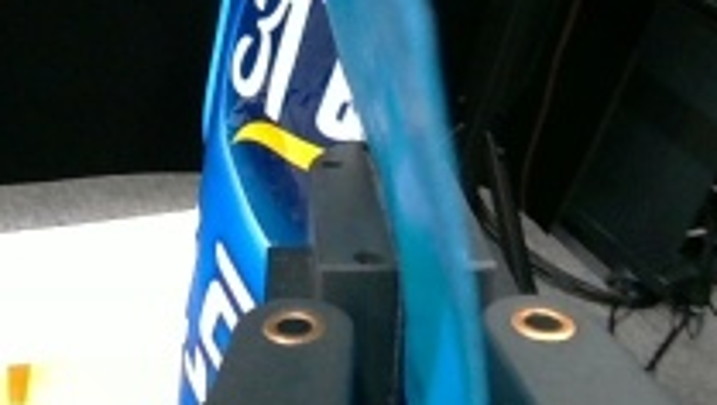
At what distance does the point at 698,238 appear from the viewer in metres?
1.72

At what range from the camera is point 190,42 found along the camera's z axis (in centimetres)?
127.0

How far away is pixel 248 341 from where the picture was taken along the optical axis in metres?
0.07

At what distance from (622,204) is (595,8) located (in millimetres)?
489

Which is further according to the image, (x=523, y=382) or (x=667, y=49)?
(x=667, y=49)

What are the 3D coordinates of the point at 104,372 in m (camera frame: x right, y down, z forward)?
(-0.136, 0.090, 0.397)

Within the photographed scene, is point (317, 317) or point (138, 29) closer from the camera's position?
point (317, 317)

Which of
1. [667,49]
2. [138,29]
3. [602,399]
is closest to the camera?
[602,399]

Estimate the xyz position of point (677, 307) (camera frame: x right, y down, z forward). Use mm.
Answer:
(705, 229, 1723)

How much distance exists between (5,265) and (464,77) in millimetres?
1200

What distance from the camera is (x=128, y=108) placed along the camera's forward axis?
4.272 ft

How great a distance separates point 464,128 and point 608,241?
1.458ft

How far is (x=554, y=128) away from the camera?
156.0cm

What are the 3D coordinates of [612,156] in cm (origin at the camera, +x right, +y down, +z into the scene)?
(55.2, -10.4, 166.7)

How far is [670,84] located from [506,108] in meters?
0.32

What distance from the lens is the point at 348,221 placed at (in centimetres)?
8.9

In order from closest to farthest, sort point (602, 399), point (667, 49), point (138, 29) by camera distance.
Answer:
point (602, 399) → point (138, 29) → point (667, 49)

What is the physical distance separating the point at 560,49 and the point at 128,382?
4.131 ft

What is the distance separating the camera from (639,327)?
168.2 centimetres

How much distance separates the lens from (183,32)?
1252 millimetres

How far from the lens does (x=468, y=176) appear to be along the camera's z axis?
1660 millimetres
